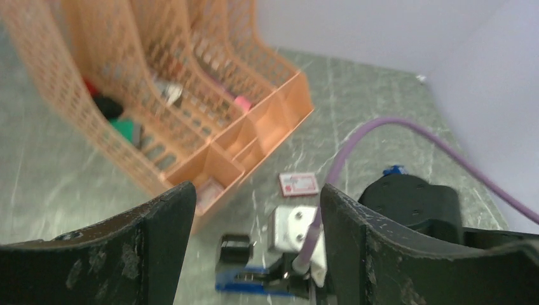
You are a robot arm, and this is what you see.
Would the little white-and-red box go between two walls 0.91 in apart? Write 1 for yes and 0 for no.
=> 0
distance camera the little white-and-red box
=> 18.8 in
